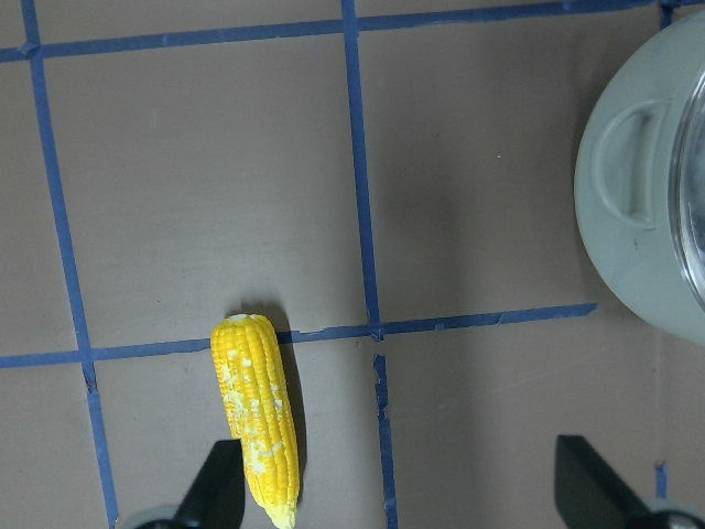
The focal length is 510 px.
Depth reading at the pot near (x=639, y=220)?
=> about 0.287 metres
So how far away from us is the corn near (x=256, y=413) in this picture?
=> about 0.379 metres
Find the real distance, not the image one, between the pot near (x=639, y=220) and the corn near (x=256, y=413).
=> about 0.285 metres
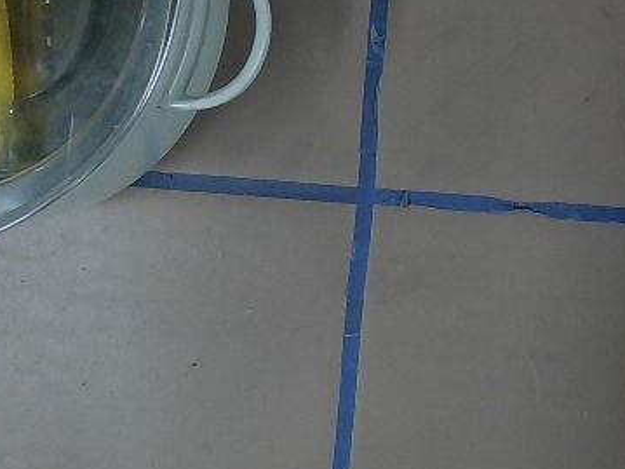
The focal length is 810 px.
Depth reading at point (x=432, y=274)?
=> about 0.473 metres
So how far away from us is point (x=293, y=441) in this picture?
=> about 0.492 metres
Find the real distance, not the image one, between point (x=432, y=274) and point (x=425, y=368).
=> about 0.057 metres
